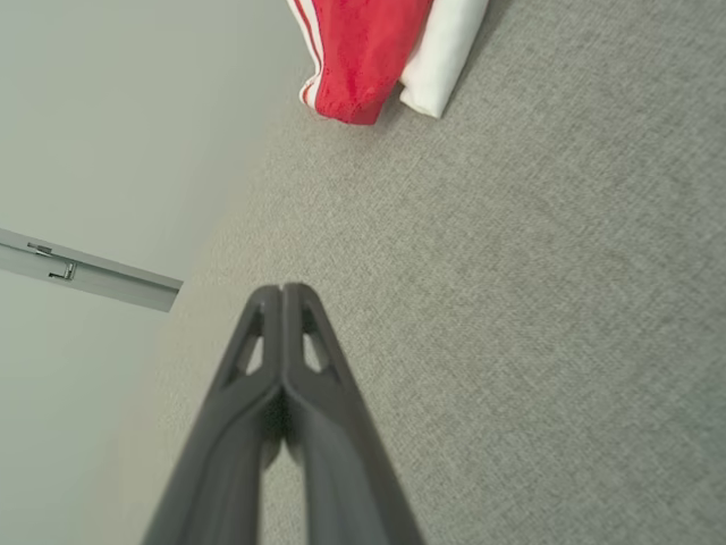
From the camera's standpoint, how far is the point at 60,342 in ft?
2.84

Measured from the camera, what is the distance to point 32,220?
0.73 m

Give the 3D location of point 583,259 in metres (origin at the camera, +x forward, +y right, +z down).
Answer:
(0.162, 0.058, -0.004)

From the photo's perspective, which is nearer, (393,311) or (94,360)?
(393,311)

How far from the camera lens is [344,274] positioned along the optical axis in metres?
0.24

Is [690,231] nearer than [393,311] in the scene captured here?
Yes

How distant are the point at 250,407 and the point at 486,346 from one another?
0.376 feet

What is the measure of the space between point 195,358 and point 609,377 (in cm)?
26.0

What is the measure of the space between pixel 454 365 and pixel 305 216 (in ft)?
0.38

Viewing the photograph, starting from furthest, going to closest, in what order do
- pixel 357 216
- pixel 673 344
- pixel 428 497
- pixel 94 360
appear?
1. pixel 94 360
2. pixel 357 216
3. pixel 428 497
4. pixel 673 344

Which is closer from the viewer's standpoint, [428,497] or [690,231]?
[690,231]

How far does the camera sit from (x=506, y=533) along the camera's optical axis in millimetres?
163

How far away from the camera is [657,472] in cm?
14.0

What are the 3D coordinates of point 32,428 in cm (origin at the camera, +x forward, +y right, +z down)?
(96.0, -61.3, 29.6)

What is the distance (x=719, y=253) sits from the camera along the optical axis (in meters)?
0.14

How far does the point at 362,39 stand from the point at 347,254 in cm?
8.9

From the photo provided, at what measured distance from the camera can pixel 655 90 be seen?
0.515 ft

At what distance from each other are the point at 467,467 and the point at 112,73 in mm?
649

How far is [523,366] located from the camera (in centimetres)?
16.7

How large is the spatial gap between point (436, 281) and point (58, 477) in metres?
1.14

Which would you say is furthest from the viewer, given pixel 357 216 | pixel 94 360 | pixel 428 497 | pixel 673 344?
pixel 94 360

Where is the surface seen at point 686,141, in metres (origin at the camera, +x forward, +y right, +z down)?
(0.149, 0.078, -0.032)

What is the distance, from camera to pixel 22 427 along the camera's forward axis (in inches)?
37.36
